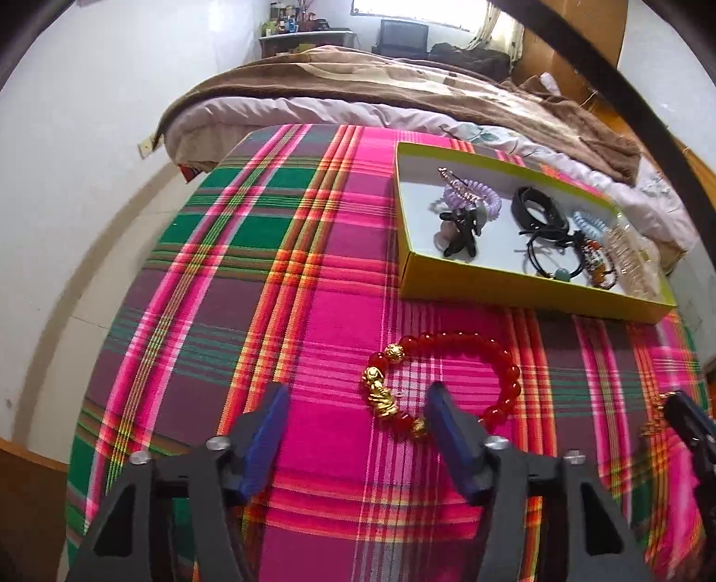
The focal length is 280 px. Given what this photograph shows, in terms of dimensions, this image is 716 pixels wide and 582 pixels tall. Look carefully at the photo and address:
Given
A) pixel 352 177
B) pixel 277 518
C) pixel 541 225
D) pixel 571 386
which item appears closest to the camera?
pixel 277 518

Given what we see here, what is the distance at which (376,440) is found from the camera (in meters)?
0.112

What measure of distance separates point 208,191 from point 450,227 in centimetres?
20.8

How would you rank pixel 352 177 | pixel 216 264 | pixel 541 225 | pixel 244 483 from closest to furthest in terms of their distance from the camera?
pixel 244 483 < pixel 216 264 < pixel 541 225 < pixel 352 177

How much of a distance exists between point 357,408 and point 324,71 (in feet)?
3.087

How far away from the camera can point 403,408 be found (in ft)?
0.397

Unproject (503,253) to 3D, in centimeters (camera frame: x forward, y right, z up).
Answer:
(18.8, 10.7, 2.9)

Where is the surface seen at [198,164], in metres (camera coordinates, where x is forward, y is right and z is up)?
(0.603, -0.413, 0.339)

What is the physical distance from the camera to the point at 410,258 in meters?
0.136

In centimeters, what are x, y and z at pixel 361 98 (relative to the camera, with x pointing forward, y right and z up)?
(56.5, 0.7, 46.3)

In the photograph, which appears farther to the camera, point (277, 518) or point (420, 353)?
point (420, 353)

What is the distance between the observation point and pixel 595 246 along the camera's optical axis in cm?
18.6

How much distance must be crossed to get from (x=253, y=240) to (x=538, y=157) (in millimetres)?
651

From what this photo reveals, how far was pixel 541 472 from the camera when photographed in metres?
0.058

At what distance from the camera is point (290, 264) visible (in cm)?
17.1

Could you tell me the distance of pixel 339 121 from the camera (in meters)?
0.538

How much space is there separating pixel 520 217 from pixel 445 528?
0.230 metres

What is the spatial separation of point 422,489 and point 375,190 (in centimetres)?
21.5

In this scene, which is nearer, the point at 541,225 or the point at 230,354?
the point at 230,354

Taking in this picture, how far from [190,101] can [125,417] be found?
744mm

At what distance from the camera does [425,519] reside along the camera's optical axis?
0.291 feet

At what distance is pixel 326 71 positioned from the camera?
2.267 feet
